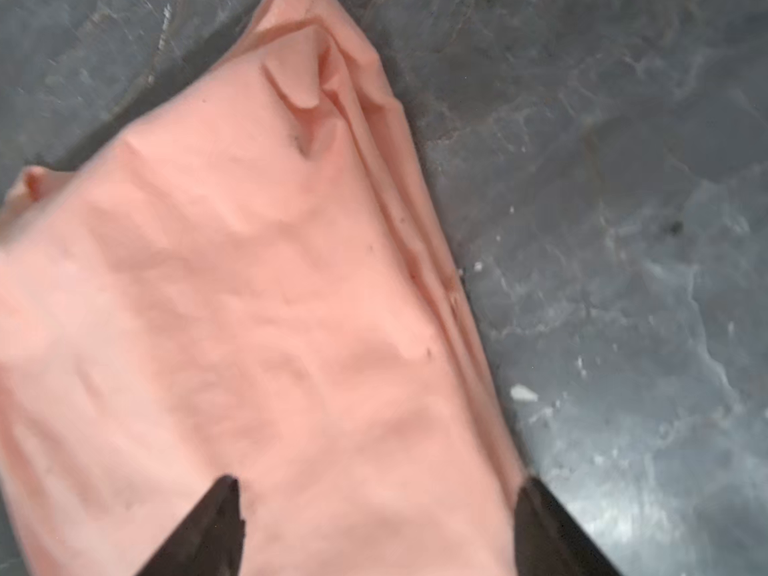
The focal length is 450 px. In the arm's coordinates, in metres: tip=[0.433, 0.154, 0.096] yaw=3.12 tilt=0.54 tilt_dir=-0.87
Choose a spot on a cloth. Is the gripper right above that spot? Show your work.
Cloth: at (217, 292)
Spot straight below the gripper: (442, 387)
Gap right in the picture ≈ -0.085 m
Gap up in the picture ≈ 0.027 m
Picture right, in the arm's axes = (cos(yaw), sin(yaw)) = (cos(3.12), sin(3.12)) = (-1.000, 0.022)
Picture up, in the arm's axes = (-sin(yaw), cos(yaw)) = (-0.022, -1.000)
Move = gap right × picture right + gap up × picture up = -0.085 × (-1.000, 0.022) + 0.027 × (-0.022, -1.000) = (0.084, -0.029) m
New position = tip + move = (0.433, 0.154) + (0.084, -0.029) = (0.517, 0.125) m
Distance to move = √(0.084² + (-0.029)²) = 0.089 m
Lined up (within 0.02 m)? 0.089 ≥ 0.02, so no
